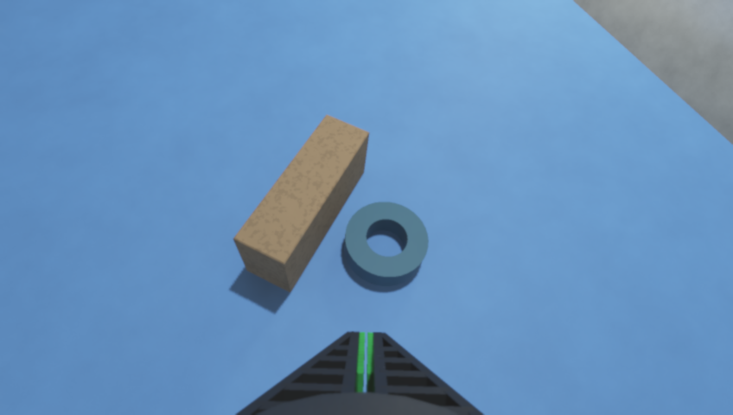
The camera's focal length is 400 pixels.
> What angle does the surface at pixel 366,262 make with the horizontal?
0 deg.
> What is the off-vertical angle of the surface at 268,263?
0 deg.
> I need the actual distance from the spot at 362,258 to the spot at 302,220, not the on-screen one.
5.7 cm.
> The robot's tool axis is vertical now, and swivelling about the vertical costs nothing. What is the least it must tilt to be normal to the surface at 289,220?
0 deg.
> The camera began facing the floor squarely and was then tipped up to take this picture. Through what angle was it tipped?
32 deg.
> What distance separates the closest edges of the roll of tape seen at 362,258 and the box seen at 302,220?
1.4 cm.
